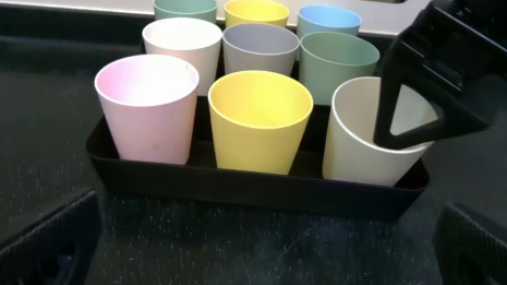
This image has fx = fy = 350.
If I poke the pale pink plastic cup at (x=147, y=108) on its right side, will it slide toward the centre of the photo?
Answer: No.
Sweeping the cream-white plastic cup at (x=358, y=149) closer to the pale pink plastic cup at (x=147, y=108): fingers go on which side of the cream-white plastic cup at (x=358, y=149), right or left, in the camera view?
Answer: Right.
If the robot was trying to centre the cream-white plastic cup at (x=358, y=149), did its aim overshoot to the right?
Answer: No.
